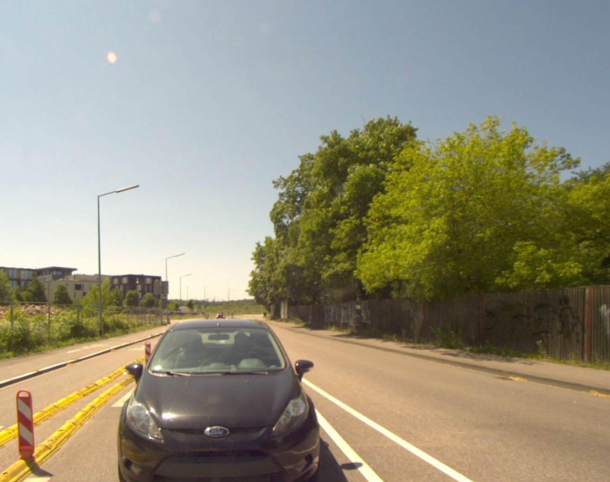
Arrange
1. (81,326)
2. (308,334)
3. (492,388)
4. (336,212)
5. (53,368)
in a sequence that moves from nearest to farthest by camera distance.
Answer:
1. (492,388)
2. (53,368)
3. (81,326)
4. (336,212)
5. (308,334)

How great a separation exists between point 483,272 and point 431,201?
3.16m

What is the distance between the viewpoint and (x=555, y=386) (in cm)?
972

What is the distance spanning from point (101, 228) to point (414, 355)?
18.1m

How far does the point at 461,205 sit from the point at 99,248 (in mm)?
18309

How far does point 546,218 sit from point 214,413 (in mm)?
14752

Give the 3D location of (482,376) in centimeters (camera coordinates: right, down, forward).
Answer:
(459, 364, 1173)

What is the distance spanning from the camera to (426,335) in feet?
63.2

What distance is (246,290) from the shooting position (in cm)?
6523

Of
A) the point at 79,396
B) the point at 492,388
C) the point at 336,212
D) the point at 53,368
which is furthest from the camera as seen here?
the point at 336,212

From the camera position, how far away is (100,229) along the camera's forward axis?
23.0 metres

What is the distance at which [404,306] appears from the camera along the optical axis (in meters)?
21.4

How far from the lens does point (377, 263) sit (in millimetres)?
17575

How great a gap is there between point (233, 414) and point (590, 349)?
11.9 meters

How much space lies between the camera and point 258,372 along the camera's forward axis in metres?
4.68

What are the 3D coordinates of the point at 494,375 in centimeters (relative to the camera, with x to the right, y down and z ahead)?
(474, 351, 1143)

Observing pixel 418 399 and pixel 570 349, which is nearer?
pixel 418 399

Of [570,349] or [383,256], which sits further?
[383,256]

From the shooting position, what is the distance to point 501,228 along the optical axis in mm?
16598

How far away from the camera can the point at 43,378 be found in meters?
9.72

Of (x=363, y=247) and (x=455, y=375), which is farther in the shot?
(x=363, y=247)

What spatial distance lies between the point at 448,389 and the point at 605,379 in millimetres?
3761

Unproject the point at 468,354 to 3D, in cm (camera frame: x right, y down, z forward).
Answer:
(553, 402, 1548)
